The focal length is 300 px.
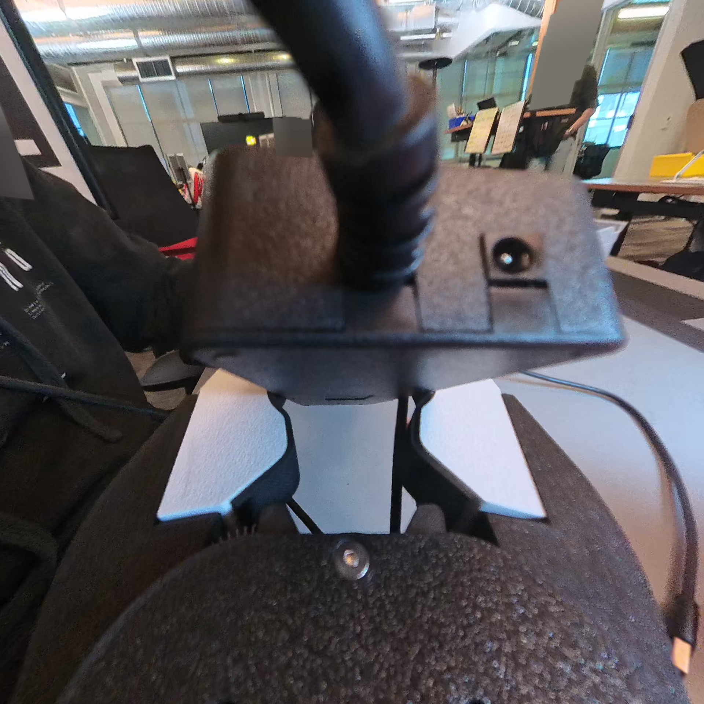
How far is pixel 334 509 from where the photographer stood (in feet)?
0.667

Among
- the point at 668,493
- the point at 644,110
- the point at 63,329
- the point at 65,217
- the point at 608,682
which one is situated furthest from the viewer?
the point at 644,110

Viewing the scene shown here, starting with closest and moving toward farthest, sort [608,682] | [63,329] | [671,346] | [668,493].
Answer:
[608,682] → [668,493] → [63,329] → [671,346]

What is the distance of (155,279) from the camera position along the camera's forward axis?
1.149ft

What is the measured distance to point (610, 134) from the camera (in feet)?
14.786

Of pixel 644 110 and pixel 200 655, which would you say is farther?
pixel 644 110

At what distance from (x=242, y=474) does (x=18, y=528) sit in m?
0.199

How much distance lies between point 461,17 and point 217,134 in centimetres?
413.7

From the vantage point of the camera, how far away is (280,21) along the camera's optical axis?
0.029 meters

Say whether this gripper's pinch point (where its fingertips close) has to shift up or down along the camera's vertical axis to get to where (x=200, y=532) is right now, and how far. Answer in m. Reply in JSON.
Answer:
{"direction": "down", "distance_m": 0.043}

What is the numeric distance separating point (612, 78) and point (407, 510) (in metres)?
6.879

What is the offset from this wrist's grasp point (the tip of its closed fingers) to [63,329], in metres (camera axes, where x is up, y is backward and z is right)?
(0.010, -0.106, -0.244)

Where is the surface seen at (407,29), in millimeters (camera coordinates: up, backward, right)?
(5122, -4696, 889)

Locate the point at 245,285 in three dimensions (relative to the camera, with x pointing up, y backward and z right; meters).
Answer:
(0.010, -0.043, -0.016)

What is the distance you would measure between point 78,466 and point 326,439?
17.8 centimetres

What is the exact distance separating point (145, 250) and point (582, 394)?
0.494 metres

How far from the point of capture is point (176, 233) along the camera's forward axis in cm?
102.0

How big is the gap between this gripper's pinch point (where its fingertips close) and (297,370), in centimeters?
8.8

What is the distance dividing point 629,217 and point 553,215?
8.962 ft

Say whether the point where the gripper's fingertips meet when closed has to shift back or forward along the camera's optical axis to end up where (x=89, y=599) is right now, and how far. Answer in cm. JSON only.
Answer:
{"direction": "back", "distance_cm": 9.6}

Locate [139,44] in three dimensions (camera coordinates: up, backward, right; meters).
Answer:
(4.341, -4.170, -3.000)

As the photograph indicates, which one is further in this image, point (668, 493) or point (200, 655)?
point (668, 493)

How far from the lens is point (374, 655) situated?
0.040 meters

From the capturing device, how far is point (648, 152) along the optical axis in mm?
3730

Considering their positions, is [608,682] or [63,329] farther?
[63,329]

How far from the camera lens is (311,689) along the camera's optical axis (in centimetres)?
3.7

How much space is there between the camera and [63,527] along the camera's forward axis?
18.7 cm
